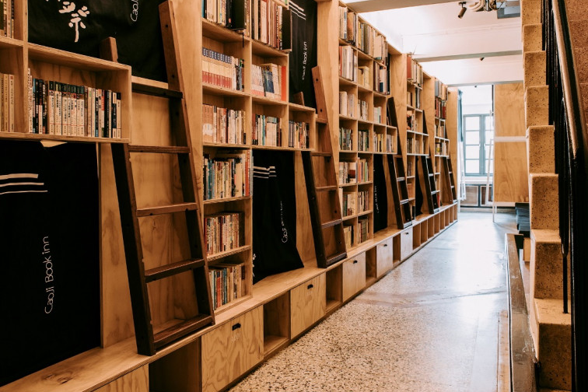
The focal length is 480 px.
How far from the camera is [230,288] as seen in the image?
291 cm

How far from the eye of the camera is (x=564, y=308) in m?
1.64

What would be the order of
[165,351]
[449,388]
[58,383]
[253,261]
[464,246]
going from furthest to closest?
[464,246] → [253,261] → [449,388] → [165,351] → [58,383]

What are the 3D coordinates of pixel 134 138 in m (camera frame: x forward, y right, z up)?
(2.48, -0.82, 0.30)

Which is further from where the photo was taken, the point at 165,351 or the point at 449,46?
the point at 449,46

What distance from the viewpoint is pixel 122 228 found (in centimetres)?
220

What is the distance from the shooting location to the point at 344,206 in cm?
470

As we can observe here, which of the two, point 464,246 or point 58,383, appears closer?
point 58,383

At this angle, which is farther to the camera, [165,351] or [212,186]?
[212,186]

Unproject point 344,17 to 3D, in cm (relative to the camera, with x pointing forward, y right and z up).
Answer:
(452, 48, 171)

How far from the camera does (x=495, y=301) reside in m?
4.34

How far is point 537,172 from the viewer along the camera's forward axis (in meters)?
2.12

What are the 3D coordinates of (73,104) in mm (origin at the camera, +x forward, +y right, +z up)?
(1933, -884, 368)

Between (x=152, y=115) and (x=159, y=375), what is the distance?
138 cm

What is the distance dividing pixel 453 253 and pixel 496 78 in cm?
498

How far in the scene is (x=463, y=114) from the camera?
42.6ft

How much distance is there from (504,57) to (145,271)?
30.5 ft

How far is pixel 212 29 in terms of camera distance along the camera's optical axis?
278cm

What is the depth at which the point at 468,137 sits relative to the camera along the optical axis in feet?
42.9

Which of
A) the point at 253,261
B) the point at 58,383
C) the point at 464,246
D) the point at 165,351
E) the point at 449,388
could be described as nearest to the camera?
the point at 58,383

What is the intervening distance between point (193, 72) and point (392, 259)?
12.7ft

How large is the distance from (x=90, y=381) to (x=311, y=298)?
198cm

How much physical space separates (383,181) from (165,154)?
3969 mm
